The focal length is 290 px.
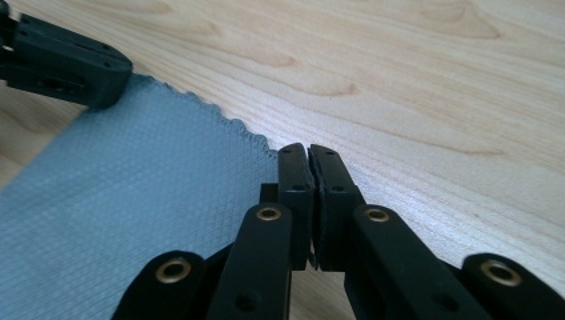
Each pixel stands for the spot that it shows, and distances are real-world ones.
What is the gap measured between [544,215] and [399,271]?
0.299ft

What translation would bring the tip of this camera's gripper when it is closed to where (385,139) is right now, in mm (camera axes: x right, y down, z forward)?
(35, -15, 9)

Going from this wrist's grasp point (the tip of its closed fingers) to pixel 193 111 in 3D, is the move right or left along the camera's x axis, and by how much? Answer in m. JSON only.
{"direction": "left", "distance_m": 0.050}

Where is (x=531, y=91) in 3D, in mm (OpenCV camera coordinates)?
(109, -30, 125)

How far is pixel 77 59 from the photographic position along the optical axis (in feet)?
0.375

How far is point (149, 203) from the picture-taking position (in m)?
0.119

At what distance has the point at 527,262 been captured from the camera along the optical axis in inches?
3.88

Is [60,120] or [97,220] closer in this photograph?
[97,220]

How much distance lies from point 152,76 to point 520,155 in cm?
16.9

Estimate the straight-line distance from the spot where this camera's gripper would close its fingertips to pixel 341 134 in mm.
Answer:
27

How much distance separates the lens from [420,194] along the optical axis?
11.1 centimetres

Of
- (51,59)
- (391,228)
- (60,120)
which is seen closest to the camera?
(391,228)

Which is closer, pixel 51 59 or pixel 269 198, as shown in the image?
pixel 269 198

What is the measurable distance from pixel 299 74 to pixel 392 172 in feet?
0.208

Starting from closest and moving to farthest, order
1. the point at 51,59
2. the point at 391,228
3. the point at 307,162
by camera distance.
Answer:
the point at 391,228
the point at 307,162
the point at 51,59

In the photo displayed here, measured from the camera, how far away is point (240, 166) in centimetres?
10.7

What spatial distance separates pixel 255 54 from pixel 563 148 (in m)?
0.138

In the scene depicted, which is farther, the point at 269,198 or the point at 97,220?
the point at 97,220

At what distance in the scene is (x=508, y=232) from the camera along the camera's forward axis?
0.337 feet

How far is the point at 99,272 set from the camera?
10.8cm

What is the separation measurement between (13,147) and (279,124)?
12.7cm

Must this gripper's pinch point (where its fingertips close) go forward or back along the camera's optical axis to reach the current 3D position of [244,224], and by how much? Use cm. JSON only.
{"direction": "back", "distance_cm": 4.7}

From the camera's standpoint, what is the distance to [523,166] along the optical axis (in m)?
0.112

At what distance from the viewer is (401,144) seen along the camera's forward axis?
0.120 metres

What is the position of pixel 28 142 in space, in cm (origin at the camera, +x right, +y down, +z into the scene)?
(-12.1, -0.8, 13.7)

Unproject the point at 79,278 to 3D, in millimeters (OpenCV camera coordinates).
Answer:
(-76, 44, 107)
